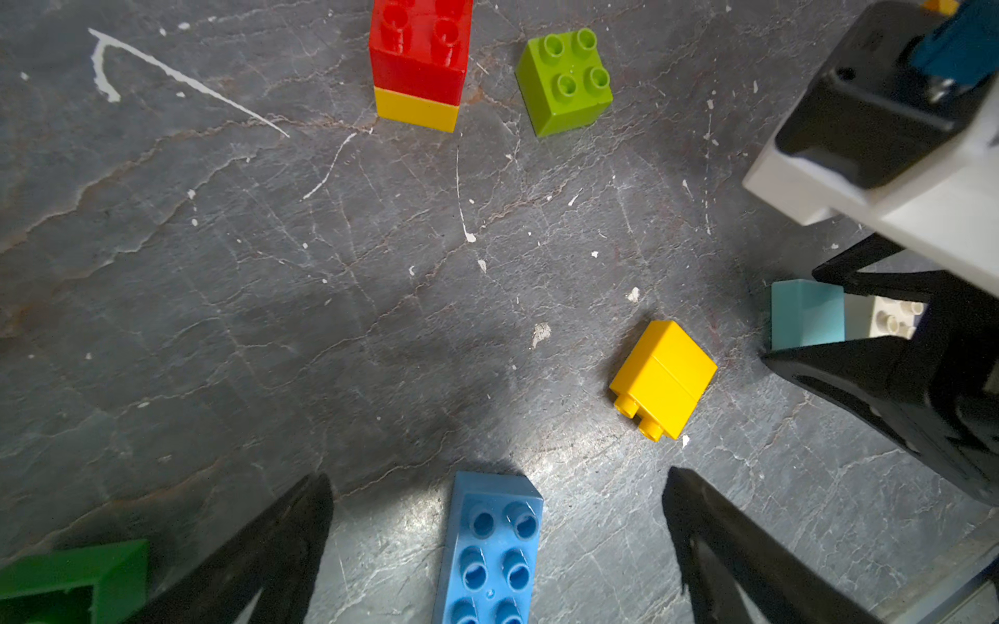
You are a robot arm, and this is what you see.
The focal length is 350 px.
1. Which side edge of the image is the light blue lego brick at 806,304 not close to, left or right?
left
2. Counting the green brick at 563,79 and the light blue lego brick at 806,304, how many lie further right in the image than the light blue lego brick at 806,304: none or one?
none
